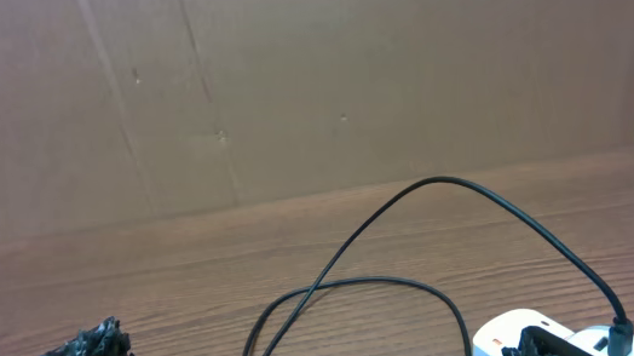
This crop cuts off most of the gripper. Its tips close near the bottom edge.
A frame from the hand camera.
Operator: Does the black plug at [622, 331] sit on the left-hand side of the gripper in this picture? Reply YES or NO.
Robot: NO.
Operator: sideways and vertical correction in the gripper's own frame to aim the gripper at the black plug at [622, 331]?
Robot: 16.4 cm right, 8.4 cm down.
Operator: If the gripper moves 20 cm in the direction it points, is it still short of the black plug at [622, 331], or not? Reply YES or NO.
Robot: NO.
